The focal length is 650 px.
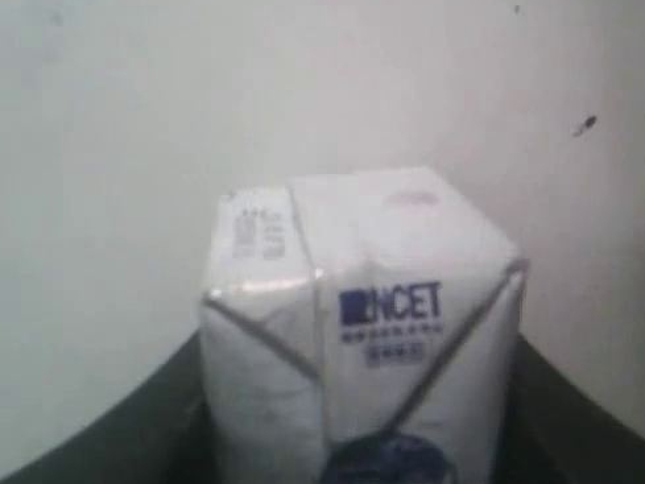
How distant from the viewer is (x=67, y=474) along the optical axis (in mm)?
69

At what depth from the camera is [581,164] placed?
134 millimetres

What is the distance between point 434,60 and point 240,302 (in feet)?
0.24

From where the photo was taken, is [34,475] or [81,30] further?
[81,30]

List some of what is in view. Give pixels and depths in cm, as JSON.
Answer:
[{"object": "carton", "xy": [359, 350], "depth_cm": 7.6}]

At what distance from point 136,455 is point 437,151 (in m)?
0.09

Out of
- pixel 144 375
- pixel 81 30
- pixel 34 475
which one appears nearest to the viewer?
pixel 34 475

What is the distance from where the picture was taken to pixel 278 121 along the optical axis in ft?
0.43

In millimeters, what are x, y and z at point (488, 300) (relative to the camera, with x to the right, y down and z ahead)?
(20, 7, 77)

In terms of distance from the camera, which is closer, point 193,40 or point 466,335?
point 466,335

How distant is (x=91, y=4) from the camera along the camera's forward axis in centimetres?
12.2

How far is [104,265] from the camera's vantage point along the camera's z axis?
0.14 metres

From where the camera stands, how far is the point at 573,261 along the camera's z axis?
0.14m

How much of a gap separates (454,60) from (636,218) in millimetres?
53

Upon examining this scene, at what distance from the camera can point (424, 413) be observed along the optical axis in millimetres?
79

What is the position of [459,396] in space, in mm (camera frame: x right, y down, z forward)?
(17, 19, 80)

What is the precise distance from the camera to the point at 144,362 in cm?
14.4

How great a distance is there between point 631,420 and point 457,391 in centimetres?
9.3
